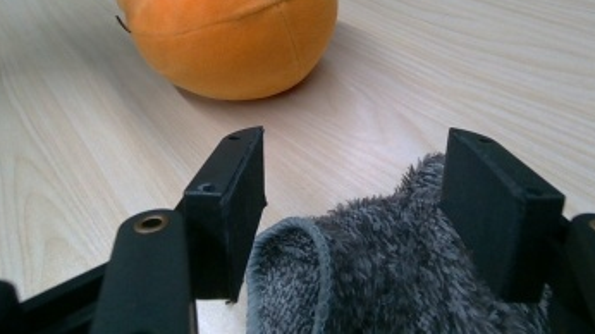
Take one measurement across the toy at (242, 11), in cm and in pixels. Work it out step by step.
Real span ≈ 12.5 cm
Opposite edges: (122, 11), (336, 11)
Span in pixels = 336 − 122 = 214 px
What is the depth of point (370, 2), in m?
0.323
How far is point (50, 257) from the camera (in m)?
0.185
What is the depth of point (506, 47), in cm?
25.6
